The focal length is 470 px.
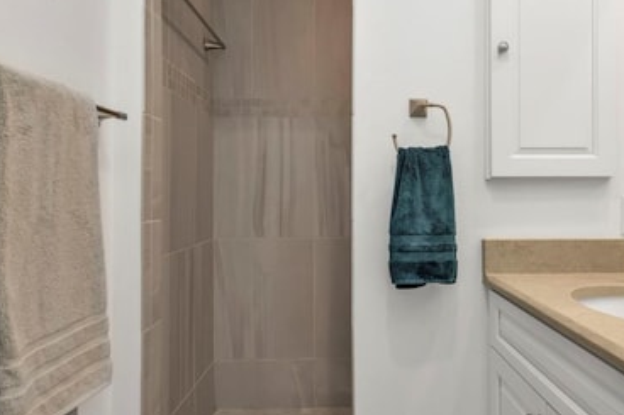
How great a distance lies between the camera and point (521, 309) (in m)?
1.13

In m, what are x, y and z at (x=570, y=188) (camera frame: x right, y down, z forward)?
(0.82, -0.06, 1.38)

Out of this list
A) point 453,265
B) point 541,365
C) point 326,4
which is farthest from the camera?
point 326,4

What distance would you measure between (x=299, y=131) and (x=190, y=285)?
0.87 m

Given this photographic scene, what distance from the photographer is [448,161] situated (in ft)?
4.34

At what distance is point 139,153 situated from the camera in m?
1.47

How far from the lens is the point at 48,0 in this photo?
1.14 m

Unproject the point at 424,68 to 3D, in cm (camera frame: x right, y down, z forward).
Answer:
(35, -43, 140)

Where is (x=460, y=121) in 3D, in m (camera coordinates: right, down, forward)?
(0.46, -0.27, 1.40)

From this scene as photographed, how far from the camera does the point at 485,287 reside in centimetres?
140

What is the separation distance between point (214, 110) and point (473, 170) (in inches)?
54.9

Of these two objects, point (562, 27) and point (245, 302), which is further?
point (245, 302)

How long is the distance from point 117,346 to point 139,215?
39 cm

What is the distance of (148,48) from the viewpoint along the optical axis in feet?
4.92

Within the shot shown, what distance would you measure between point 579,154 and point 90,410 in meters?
1.57

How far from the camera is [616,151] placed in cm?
134

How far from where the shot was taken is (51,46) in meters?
1.17

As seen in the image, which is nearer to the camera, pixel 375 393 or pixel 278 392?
pixel 375 393

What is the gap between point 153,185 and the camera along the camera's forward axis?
1.54 metres

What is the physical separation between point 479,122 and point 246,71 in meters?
1.30

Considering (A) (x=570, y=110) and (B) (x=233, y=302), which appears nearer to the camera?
(A) (x=570, y=110)

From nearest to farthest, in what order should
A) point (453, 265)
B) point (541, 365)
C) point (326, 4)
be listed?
point (541, 365) → point (453, 265) → point (326, 4)

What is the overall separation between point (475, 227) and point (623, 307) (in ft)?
1.47
